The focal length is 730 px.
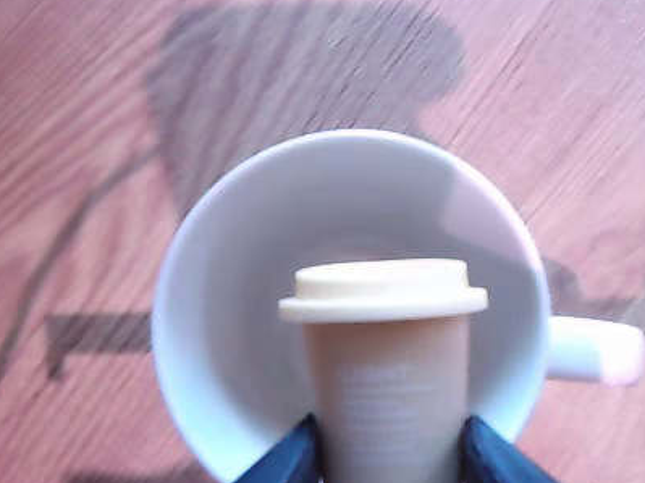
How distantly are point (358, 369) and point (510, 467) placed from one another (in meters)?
0.03

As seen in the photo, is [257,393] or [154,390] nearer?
[257,393]

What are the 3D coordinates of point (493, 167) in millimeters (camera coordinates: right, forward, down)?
(55, 234, -24)

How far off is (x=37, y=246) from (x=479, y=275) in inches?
5.72

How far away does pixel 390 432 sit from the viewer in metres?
0.11

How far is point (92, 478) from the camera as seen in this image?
0.742 ft

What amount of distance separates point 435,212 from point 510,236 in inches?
0.79

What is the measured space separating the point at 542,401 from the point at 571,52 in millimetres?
112

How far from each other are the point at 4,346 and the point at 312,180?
12.7cm

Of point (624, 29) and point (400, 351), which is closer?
point (400, 351)

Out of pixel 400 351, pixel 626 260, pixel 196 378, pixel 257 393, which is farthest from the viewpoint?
pixel 626 260

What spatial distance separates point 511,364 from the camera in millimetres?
155

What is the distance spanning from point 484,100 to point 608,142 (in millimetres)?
42

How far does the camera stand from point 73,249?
9.34 inches

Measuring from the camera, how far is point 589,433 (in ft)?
0.72

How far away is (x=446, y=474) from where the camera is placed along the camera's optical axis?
0.12 metres

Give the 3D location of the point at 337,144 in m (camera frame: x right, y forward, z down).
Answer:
(0.003, 0.158, -0.021)

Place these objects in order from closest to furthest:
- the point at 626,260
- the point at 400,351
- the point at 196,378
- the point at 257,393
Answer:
the point at 400,351, the point at 196,378, the point at 257,393, the point at 626,260

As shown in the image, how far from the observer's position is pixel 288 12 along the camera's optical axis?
24.5 centimetres

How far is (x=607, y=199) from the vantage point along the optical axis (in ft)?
0.75

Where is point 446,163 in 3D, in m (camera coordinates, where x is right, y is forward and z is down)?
(0.026, 0.154, -0.016)

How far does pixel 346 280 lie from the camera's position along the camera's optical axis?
110 mm

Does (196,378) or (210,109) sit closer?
(196,378)
